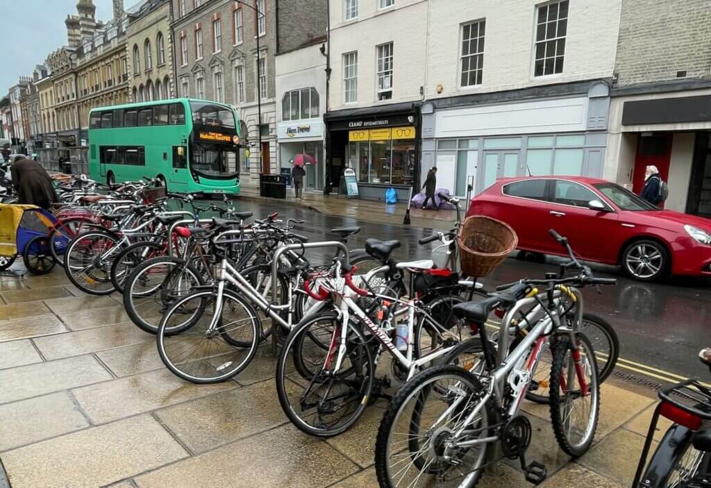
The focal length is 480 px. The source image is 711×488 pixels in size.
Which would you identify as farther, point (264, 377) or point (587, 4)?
point (587, 4)

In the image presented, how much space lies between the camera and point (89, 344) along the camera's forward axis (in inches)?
175

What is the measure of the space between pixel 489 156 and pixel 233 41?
70.2 ft

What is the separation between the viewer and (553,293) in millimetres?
2750

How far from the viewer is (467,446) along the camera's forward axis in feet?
7.64

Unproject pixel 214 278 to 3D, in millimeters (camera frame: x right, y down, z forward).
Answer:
(-1288, 310, 4332)

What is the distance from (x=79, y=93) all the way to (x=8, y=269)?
209 ft

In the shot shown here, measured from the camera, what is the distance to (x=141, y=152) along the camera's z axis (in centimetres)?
2231

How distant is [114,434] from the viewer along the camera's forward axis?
298 centimetres

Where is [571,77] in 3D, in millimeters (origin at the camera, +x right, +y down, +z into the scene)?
(6811, -5247, 14961)

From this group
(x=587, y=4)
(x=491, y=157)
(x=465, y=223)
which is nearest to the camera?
(x=465, y=223)

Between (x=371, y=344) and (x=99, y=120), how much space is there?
26.9m

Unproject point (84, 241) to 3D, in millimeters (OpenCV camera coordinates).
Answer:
(-3491, -36, 6117)

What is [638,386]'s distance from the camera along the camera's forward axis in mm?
3951

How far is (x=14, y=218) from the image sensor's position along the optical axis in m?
6.70

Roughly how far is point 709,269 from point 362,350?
673 cm

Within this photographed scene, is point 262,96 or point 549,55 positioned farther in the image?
point 262,96

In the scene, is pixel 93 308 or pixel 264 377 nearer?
pixel 264 377

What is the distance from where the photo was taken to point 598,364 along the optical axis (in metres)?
3.99

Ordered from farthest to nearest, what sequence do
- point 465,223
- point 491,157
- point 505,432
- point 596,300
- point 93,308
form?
1. point 491,157
2. point 596,300
3. point 93,308
4. point 465,223
5. point 505,432

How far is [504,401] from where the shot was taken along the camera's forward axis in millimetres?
2449

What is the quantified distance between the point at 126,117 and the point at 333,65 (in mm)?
10449

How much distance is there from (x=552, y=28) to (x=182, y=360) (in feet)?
52.8
